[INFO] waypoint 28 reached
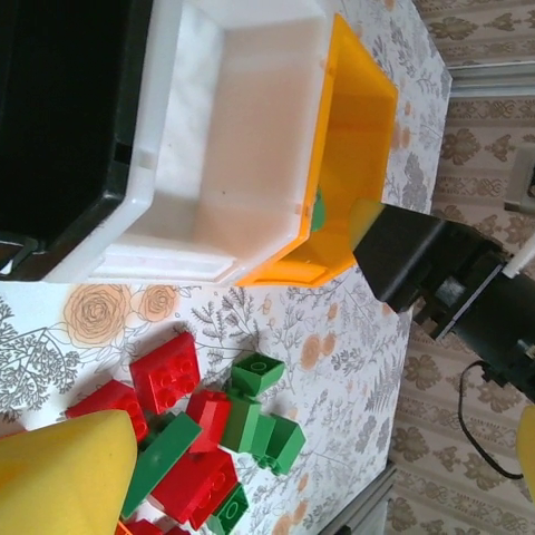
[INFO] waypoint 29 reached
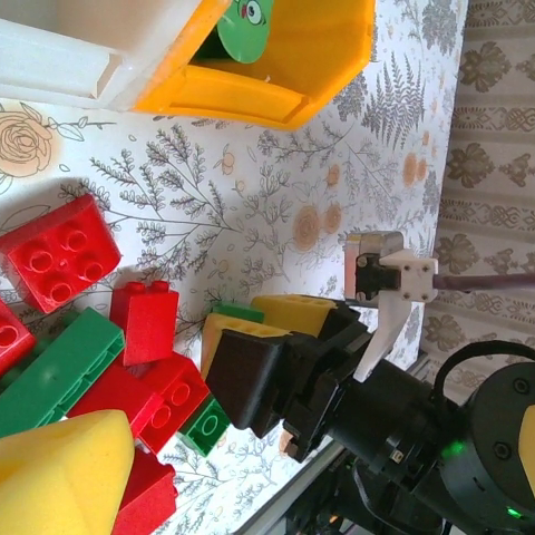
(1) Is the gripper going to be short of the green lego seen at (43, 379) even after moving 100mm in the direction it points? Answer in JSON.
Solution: {"result": false}
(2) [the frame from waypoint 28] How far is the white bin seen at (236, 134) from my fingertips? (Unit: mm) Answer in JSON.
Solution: {"result_mm": 241}
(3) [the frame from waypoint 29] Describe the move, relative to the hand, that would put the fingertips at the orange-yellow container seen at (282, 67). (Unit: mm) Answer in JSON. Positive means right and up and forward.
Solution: {"right_mm": -25, "up_mm": 67, "forward_mm": 215}
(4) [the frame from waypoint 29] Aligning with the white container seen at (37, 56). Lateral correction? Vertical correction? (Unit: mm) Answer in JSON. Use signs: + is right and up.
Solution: {"right_mm": -95, "up_mm": 73}
